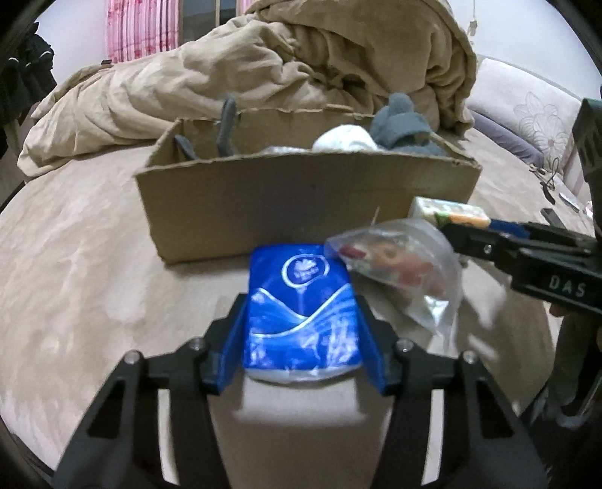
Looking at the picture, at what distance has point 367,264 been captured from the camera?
4.50 inches

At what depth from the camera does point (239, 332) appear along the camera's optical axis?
94 millimetres

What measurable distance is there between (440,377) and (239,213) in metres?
0.118

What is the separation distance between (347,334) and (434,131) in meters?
0.618

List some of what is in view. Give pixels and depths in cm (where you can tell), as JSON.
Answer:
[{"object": "blue tissue pack", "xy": [301, 308], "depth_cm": 10.7}, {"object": "cardboard box", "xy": [301, 199], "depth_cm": 11.8}, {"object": "floral headboard cushion", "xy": [534, 124]}]

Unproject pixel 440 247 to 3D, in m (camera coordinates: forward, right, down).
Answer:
(0.103, 0.072, 0.002)

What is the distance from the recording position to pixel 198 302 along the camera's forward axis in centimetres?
12.2

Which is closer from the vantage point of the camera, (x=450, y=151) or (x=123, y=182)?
(x=450, y=151)

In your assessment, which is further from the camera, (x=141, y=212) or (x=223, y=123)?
(x=141, y=212)

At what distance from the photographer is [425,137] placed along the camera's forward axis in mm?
176

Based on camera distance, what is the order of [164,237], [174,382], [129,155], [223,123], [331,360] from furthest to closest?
[129,155], [223,123], [164,237], [331,360], [174,382]

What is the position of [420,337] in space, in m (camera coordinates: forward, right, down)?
(0.118, 0.074, 0.057)

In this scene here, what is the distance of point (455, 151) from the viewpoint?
17.3cm

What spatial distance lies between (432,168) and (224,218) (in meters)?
0.127

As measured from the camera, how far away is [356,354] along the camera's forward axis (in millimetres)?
94

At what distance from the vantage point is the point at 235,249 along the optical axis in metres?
0.138

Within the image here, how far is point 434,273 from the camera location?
0.097 meters

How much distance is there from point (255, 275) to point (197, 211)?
0.147ft
